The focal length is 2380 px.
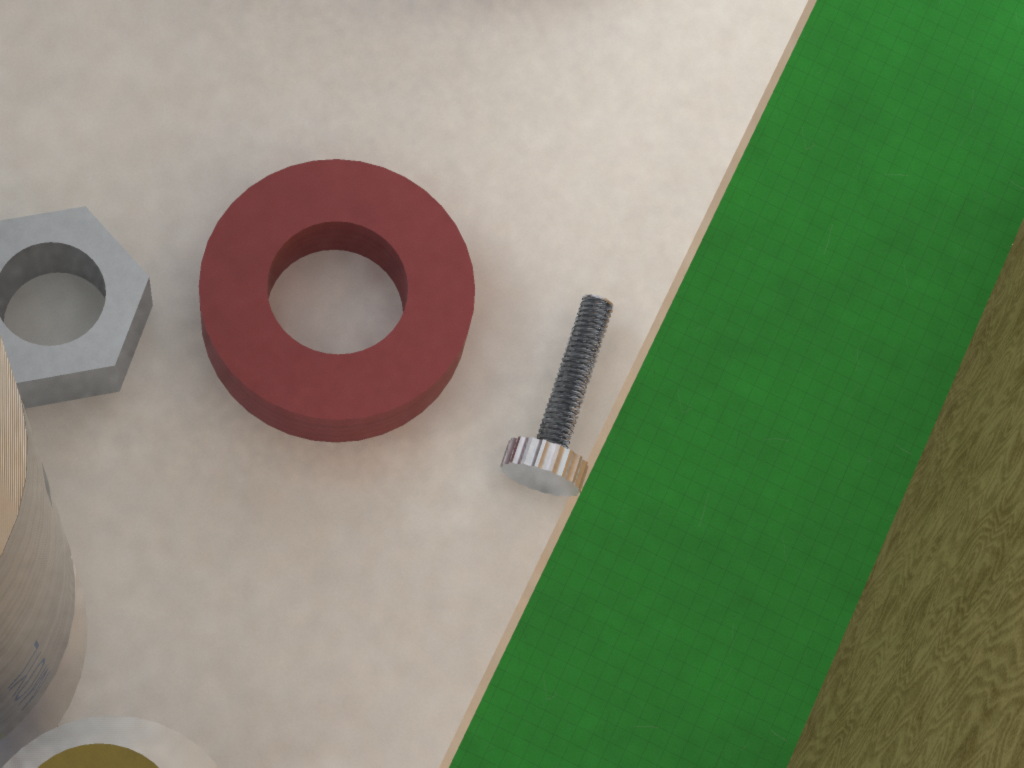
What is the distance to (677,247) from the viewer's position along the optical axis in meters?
0.57

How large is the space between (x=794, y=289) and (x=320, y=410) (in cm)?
75.8

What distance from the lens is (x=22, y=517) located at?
0.39m

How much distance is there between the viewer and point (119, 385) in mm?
544

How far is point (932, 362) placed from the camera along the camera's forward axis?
1.26 metres

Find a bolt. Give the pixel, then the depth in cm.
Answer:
[550,446], 53.5 cm

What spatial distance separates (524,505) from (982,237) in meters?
0.78

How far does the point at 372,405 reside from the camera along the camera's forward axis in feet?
1.75

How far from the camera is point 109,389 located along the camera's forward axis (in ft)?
1.79

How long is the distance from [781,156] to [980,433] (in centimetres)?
25.1

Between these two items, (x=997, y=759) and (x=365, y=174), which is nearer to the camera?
(x=365, y=174)

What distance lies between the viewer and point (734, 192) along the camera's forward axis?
1.28m

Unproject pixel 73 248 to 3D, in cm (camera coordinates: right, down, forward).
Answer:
(-9.9, -3.1, 53.7)

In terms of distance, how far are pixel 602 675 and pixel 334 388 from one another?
2.228 feet

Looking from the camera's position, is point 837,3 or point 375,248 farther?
point 837,3

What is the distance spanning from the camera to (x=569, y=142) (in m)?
0.58

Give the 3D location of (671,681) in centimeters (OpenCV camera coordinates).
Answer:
(8.0, 14.9, 119.4)

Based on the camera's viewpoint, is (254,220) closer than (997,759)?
Yes
